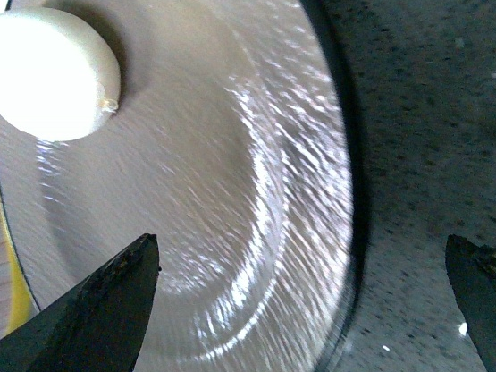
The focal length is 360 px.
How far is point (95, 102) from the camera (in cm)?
15.8
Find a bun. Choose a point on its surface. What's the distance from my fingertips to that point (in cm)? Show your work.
Where the fingertips would meet: at (292, 246), depth ≈ 10.0 cm
Bun: at (49, 71), depth ≈ 14.9 cm
Ahead = object depth − fingertip depth = 14.9 − 10.0 = 4.9 cm
Right of the fingertips ≈ -9.9 cm
Down from the fingertips ≈ -6.2 cm
Total distance = √(ahead² + right² + down²) = √(4.9² + (-9.9)² + (-6.2)²) = 12.7 cm
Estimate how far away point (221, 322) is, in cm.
14.5
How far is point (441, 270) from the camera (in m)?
0.112
